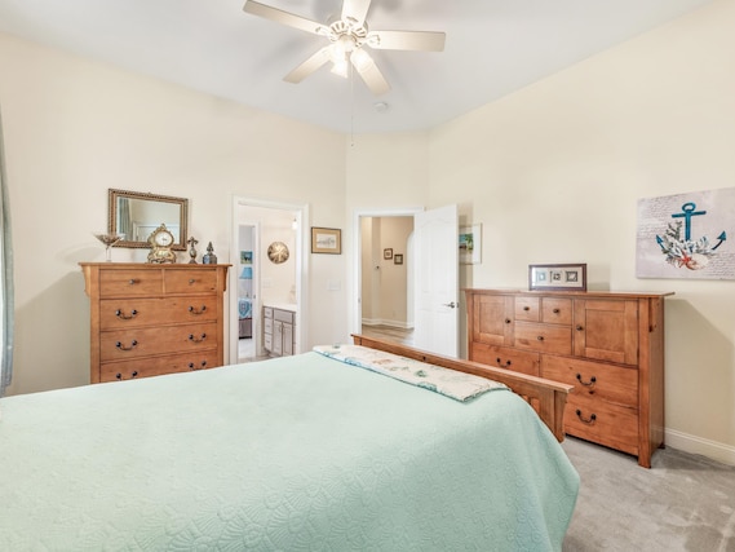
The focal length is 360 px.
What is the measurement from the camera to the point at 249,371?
1956 mm

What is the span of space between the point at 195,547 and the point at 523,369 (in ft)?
9.05

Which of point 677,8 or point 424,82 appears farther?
point 424,82

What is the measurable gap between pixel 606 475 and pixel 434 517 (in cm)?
185

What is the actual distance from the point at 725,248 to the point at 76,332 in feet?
16.1

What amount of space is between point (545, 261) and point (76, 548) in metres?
3.48

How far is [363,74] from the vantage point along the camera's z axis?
2619 millimetres

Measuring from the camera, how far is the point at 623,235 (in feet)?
9.23

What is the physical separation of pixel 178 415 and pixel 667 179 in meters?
3.40

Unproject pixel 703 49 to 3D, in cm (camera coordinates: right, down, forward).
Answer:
(234, -157, 241)

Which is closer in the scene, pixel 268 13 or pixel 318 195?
pixel 268 13

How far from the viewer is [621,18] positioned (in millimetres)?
2519

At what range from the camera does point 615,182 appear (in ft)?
9.39

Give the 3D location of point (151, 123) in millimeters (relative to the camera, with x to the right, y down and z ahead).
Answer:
(-1981, -1406, 3423)

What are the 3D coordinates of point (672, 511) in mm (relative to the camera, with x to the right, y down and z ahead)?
(1639, 1262, 1870)

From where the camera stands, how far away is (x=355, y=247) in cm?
471

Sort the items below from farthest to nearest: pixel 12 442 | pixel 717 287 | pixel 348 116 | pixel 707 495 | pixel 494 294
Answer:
pixel 348 116 > pixel 494 294 > pixel 717 287 > pixel 707 495 > pixel 12 442

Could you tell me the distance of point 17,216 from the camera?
2.86 metres

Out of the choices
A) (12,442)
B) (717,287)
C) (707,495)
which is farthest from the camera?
(717,287)

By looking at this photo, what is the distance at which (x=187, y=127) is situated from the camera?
3.62 meters

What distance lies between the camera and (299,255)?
4513 mm

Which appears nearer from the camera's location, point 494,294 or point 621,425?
point 621,425

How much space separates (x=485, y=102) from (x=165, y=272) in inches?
138
